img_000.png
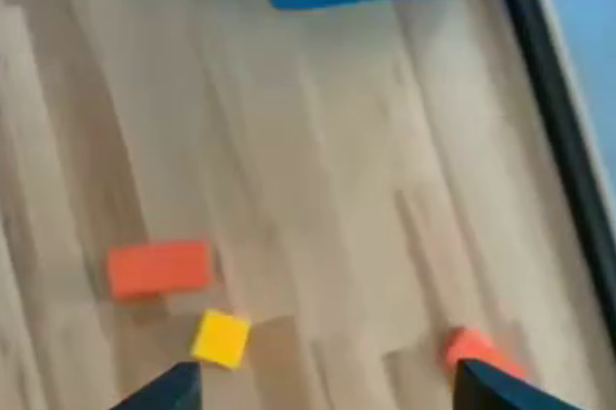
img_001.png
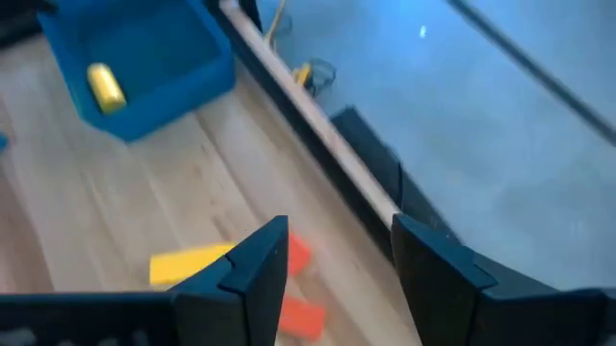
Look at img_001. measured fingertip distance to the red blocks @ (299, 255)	222 millimeters
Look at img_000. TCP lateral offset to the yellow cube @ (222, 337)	44 millimeters to the left
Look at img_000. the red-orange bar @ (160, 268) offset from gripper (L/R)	82 millimeters to the left
